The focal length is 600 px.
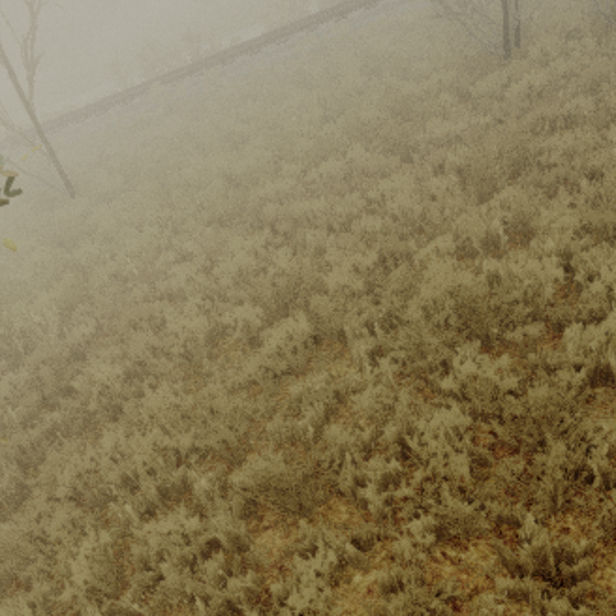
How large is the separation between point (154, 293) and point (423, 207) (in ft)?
13.3

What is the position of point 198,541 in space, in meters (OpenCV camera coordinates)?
(-0.88, 1.87, 4.52)

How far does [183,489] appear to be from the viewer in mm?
5486

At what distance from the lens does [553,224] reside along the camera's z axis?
22.9 feet

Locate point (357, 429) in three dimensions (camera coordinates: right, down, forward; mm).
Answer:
(409, 1051, 5089)

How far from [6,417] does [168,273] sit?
11.8ft

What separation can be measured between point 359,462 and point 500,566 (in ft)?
4.28

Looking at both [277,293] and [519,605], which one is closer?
[519,605]

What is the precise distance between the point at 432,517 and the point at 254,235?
605 cm

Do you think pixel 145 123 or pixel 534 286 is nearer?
pixel 534 286

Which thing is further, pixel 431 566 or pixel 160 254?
pixel 160 254

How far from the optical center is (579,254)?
6.38 meters

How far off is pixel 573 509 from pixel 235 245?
5770 mm

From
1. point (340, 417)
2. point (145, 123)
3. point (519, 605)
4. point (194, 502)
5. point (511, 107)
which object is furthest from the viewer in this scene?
point (145, 123)

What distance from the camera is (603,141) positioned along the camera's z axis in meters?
8.21

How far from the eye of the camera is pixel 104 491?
18.3 feet

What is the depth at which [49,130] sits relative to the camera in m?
23.4

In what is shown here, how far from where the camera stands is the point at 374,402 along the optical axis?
5.59 metres

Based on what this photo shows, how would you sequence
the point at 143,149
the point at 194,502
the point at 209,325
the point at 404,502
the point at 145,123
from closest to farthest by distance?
the point at 404,502, the point at 194,502, the point at 209,325, the point at 143,149, the point at 145,123

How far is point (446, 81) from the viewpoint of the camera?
40.2 ft

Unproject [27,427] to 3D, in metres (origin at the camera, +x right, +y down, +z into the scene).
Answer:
(-3.30, 1.40, 6.64)
